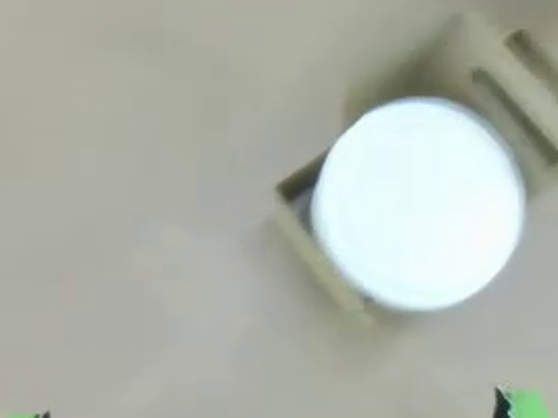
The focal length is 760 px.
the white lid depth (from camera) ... 31.4 cm.
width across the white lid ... 8.8 cm.
